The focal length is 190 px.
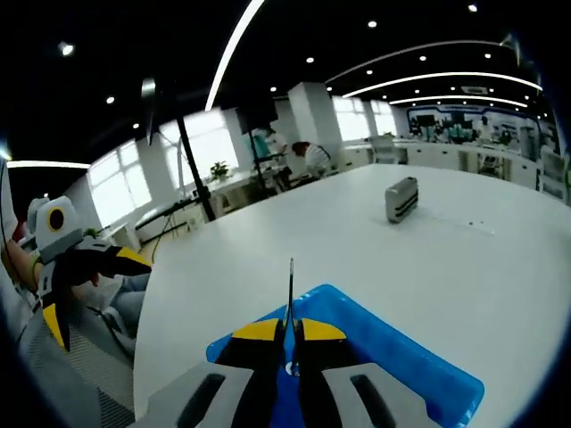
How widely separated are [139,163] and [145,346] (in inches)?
173.66

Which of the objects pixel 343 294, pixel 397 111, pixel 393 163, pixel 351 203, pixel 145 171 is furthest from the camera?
pixel 397 111

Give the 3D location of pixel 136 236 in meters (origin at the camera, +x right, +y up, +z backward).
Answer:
(-3.369, -0.162, -3.193)

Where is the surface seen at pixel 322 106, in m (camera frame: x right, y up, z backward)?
(0.735, 2.609, -3.341)

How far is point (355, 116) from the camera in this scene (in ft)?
14.904

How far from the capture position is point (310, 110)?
3236mm

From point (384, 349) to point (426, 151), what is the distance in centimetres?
257.7

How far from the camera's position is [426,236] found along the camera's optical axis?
0.257 metres

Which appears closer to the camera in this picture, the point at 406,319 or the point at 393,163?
the point at 406,319

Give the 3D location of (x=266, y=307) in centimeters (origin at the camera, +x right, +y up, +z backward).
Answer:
(-2.7, -9.8, -22.2)

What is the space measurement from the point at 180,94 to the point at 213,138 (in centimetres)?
136.7

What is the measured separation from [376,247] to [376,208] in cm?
17.2

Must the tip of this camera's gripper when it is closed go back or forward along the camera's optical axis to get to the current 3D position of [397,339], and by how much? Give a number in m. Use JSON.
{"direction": "back", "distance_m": 0.033}

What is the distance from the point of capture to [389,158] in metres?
2.304

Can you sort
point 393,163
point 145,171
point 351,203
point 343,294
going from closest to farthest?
point 343,294 → point 351,203 → point 393,163 → point 145,171

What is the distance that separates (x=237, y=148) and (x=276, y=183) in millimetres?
2417

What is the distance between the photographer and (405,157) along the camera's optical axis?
7.175ft

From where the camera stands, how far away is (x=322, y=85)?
3.186 meters

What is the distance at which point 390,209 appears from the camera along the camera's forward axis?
1.053 ft

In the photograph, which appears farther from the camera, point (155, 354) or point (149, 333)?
point (149, 333)

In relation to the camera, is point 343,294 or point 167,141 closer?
point 343,294

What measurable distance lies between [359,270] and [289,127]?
4.685 meters

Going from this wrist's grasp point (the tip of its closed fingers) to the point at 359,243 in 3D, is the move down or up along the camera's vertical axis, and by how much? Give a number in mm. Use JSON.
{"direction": "up", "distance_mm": 37}

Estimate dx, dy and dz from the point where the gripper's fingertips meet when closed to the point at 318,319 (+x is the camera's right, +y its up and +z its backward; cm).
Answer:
(2.5, -2.3, -3.6)

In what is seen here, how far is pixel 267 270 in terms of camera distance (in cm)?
29.6

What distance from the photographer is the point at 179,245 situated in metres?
0.517

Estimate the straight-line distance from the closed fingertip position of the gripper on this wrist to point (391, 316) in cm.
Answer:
11.2
